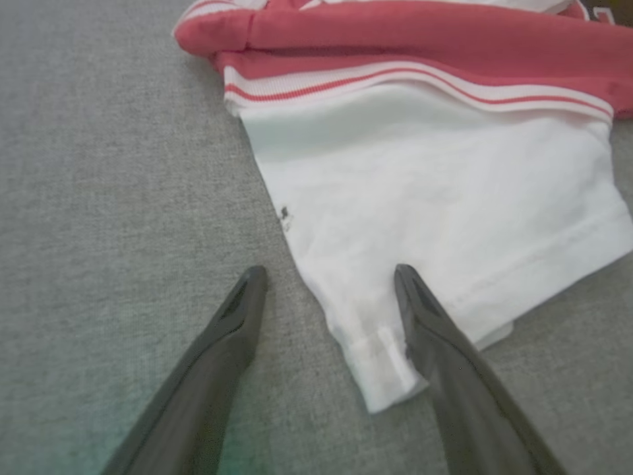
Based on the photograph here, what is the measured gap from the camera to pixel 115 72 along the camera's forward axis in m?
0.126

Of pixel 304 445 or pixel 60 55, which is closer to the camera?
pixel 304 445

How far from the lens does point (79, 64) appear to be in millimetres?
125

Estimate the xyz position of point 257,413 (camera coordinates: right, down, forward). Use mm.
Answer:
(-16, 49, 87)

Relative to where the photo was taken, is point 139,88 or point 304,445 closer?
point 304,445

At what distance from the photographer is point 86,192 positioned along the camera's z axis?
0.105 meters

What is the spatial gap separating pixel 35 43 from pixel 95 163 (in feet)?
0.212

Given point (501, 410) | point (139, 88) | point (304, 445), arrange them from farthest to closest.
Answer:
point (139, 88) > point (304, 445) > point (501, 410)

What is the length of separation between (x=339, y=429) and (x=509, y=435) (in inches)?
1.85

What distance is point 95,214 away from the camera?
10.3cm

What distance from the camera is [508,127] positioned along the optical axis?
0.417ft

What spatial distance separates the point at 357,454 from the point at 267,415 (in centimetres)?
2.8

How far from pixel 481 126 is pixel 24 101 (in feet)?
0.559

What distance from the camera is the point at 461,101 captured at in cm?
12.7

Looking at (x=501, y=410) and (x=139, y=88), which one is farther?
(x=139, y=88)

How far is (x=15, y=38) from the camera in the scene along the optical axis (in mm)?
126

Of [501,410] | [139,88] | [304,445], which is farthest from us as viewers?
[139,88]

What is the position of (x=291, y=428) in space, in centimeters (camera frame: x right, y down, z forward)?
(-0.7, 5.3, 8.6)

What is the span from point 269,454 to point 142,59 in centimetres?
14.7

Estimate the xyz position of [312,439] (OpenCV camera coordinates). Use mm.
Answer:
(-1, 56, 86)

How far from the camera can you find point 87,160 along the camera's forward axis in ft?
0.361

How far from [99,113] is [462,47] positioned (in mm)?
146

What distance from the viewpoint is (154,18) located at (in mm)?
138
